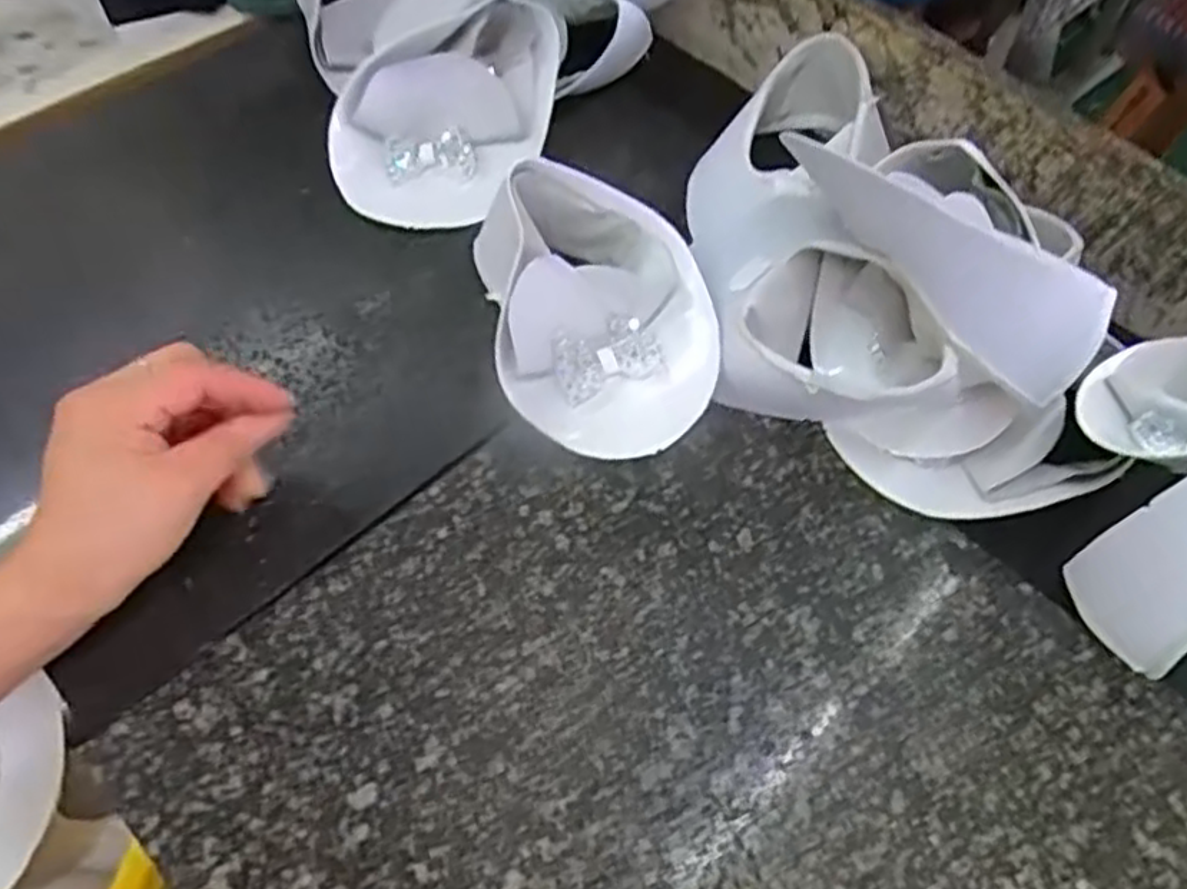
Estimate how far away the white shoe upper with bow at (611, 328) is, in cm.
46.7
